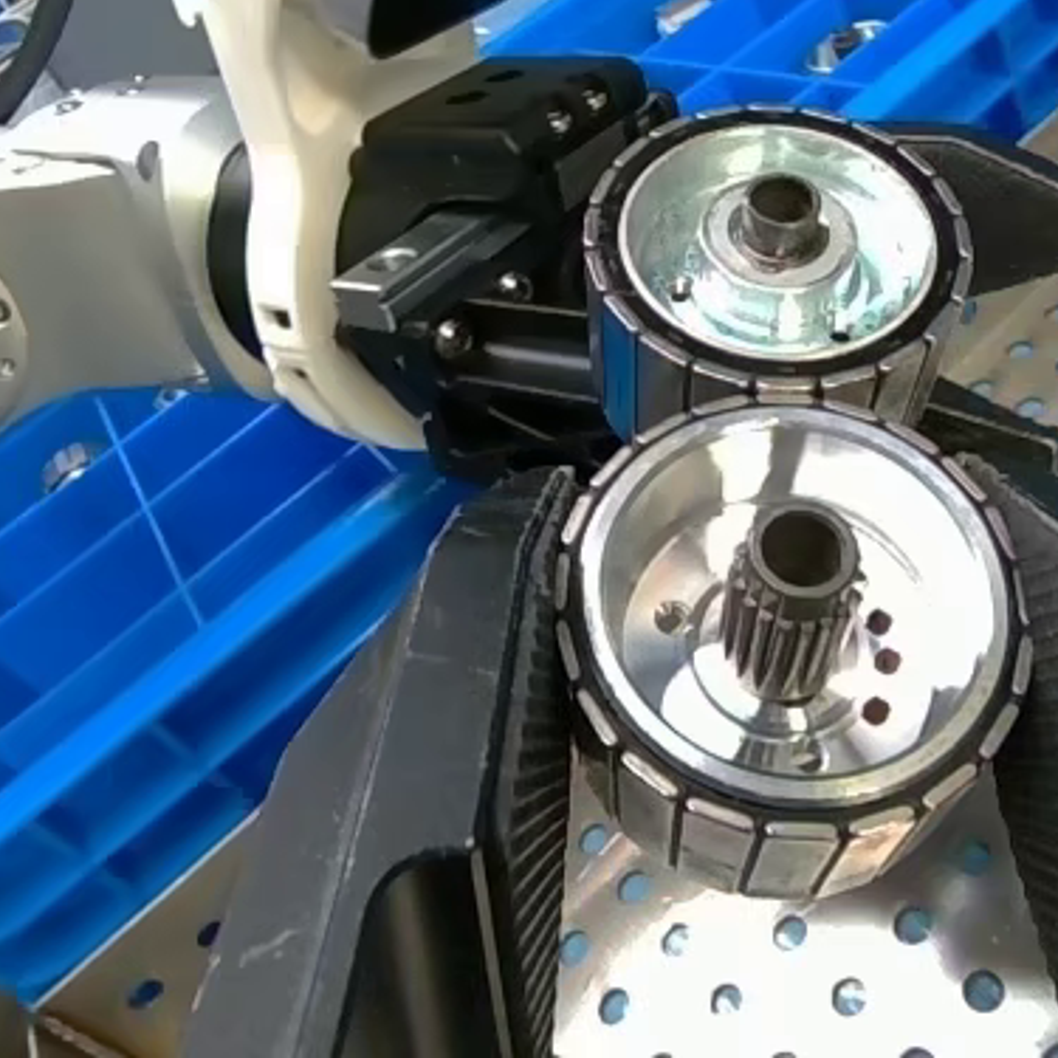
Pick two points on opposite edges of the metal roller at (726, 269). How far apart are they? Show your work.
Actual size ≈ 3.9 cm
Endpoints: (588, 277), (969, 257)
Size in pixels = √((969 - 588)² + (277 - 257)²) = 382 px
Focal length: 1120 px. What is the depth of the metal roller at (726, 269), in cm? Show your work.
Distance = focal length · actual size / size in pixels = 1120 · 3.9 / 382 = 11.4 cm
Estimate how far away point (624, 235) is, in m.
0.116
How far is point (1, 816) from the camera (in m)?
0.203
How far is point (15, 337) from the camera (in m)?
0.196
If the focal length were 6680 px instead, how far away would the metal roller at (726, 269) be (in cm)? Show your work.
Distance = focal length · actual size / size in pixels = 6680 · 3.9 / 382 = 68.2 cm
